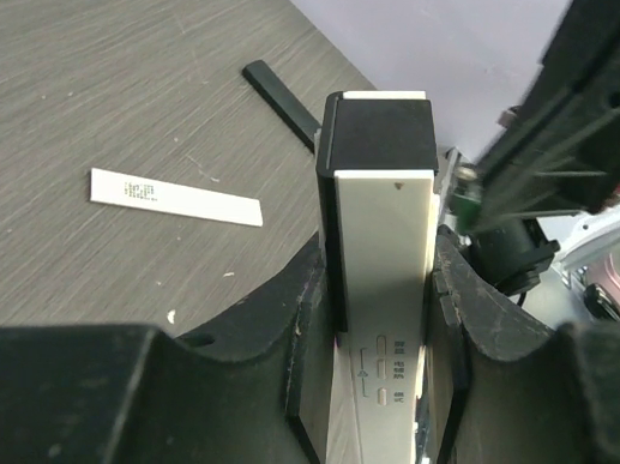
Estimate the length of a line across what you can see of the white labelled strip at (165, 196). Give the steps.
True size ~ 14.8 cm
Opposite edges: (91, 184), (260, 213)
Size in pixels = sqrt((260 - 91)**2 + (213 - 184)**2) = 171 px
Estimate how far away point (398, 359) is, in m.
0.133
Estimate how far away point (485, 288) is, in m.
0.099
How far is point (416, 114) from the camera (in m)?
0.108
